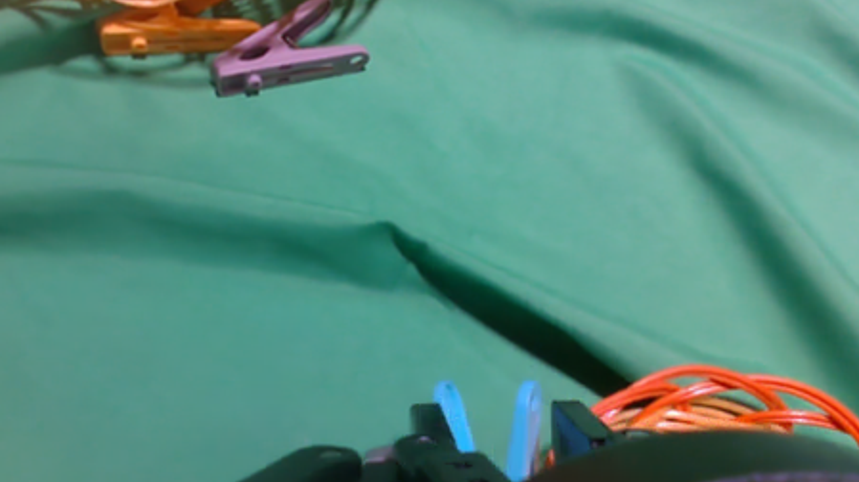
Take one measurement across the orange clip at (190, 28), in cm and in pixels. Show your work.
Real span ≈ 5.5 cm
Opposite edges: (98, 33), (259, 25)
Apparent span = √((259 − 98)² + (33 − 25)²) = 161 px
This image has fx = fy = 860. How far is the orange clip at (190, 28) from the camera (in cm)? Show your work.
Depth = focal length × real span / apparent span = 860 × 5.5 / 161 = 29.4 cm
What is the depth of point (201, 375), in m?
0.265
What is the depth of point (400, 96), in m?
0.318
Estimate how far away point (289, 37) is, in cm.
31.7
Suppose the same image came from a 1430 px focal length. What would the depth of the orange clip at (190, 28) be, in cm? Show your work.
Depth = focal length × real span / apparent span = 1430 × 5.5 / 161 = 48.9 cm
